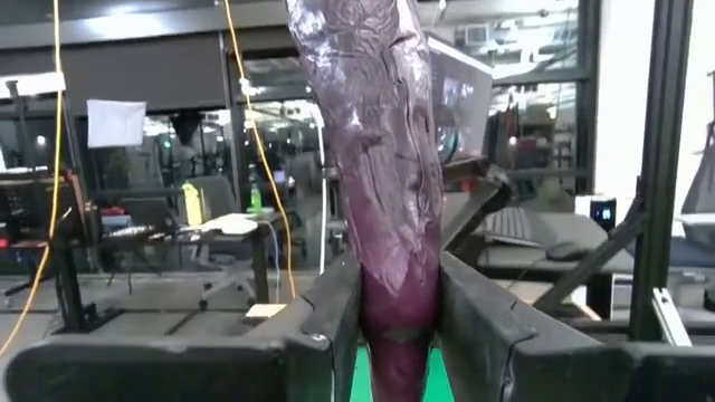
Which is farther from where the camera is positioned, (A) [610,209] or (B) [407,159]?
(A) [610,209]

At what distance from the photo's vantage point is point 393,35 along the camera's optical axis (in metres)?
0.087

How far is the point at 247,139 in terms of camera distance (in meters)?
3.203

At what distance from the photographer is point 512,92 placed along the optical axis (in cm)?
317.8

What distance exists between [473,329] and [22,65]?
4147 mm

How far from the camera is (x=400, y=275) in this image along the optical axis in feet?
0.286

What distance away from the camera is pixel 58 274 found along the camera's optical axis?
2285 mm

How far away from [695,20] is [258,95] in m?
3.076

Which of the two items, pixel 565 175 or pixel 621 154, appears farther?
pixel 565 175

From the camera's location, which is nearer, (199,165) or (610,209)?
(610,209)

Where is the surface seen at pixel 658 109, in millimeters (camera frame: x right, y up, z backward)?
(436, 139, -524)

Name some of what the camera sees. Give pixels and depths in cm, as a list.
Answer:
- purple eggplant [385,168]: 8.8 cm

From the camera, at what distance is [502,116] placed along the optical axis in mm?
3208

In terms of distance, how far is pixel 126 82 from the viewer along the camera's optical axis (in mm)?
2981

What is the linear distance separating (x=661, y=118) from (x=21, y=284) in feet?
14.524

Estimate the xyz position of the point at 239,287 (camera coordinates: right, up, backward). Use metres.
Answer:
(-1.000, -0.684, -2.973)

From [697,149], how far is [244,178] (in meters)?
3.533

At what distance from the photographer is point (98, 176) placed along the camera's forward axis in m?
3.321
